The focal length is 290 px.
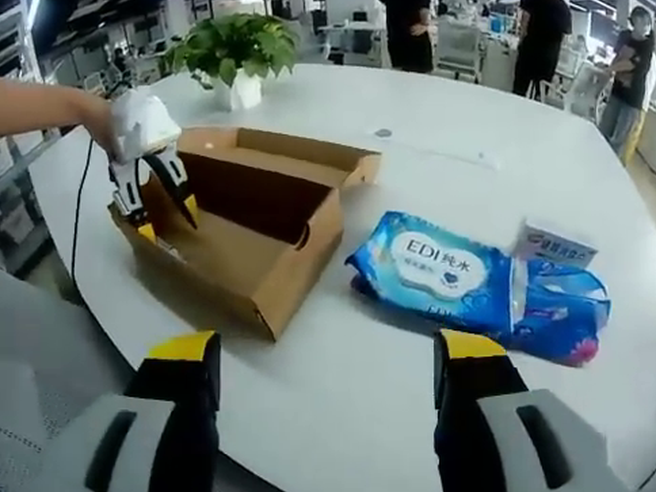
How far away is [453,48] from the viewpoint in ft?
7.296

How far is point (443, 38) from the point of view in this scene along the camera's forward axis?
7.236 ft

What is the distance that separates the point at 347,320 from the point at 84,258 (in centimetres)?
45.7

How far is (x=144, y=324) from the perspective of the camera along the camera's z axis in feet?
0.958

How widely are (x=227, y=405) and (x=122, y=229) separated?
287 millimetres

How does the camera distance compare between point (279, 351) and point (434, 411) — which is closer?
point (434, 411)

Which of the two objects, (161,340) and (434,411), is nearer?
(434,411)

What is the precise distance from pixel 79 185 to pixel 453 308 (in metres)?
0.886

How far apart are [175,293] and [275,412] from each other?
0.195 meters

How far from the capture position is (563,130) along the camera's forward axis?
57.5cm

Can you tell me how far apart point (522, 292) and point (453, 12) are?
20.481 feet

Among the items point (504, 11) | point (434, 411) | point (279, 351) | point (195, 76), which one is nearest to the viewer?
point (434, 411)

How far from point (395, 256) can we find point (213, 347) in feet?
0.759

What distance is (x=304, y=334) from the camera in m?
0.285

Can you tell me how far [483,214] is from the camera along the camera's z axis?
1.244 feet

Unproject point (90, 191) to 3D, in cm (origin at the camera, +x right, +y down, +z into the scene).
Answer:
(-59.4, -11.3, 52.2)

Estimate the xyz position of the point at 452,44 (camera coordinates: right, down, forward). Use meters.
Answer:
(1.312, -2.038, 2.200)

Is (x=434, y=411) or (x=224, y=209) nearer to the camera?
(x=434, y=411)

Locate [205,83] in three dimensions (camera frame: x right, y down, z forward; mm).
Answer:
(-390, -502, 733)

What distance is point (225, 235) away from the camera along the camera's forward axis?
15.22 inches

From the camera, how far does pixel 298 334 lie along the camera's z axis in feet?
0.936

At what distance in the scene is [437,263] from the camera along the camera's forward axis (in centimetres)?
28.8

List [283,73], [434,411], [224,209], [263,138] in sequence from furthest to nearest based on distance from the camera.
[283,73] → [263,138] → [224,209] → [434,411]
